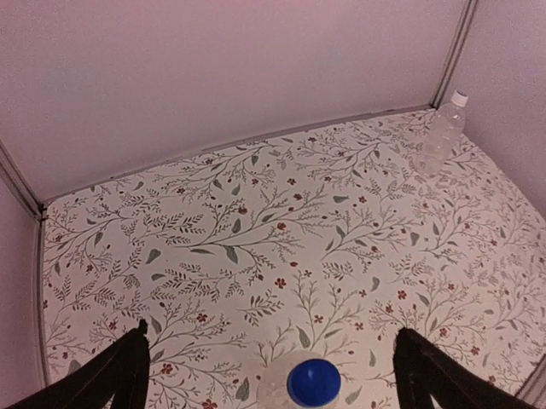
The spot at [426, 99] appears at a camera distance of 843 millimetres.
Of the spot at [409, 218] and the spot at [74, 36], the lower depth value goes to the spot at [74, 36].
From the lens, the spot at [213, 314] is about 391 millimetres away.
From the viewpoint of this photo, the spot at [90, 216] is 487 millimetres away.
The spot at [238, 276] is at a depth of 433 millimetres.
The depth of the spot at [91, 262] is 426 millimetres.
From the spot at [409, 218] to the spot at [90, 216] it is 615 millimetres.
